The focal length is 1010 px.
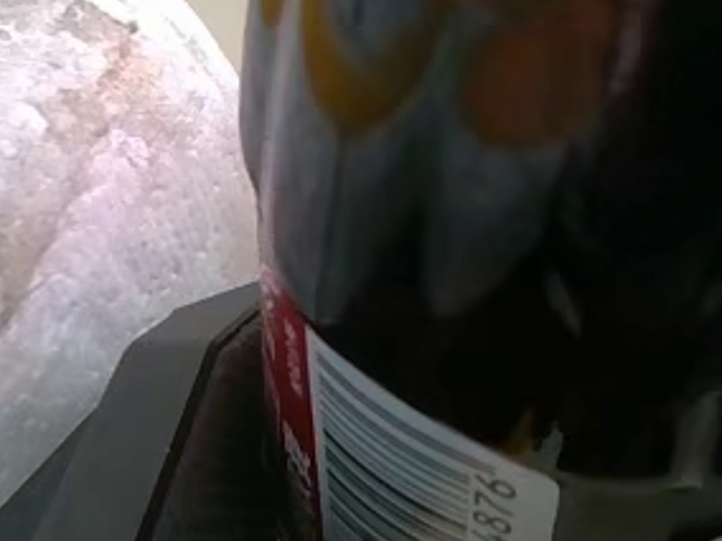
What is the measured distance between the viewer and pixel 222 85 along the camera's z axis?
11.4 cm

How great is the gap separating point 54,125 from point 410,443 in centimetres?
4.7

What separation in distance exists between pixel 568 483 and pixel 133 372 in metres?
0.038

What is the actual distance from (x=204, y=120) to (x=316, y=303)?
0.051 metres

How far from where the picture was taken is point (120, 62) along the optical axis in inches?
3.86

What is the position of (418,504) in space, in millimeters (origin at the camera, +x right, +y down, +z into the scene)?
(4, 14, 62)

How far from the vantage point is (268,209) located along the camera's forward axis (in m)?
0.065

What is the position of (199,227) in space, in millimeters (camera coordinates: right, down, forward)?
(-16, -4, 103)

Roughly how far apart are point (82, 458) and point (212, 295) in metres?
0.029

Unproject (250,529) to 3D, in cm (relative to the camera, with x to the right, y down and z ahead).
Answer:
(-0.8, 2.0, 8.0)

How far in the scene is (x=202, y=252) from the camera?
4.04 inches

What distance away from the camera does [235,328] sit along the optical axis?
8.4 centimetres

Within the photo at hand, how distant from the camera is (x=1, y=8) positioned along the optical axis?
9.1 centimetres

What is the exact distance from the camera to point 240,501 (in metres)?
0.078

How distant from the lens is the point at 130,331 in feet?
0.292

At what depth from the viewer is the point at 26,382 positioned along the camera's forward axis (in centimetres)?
8.0
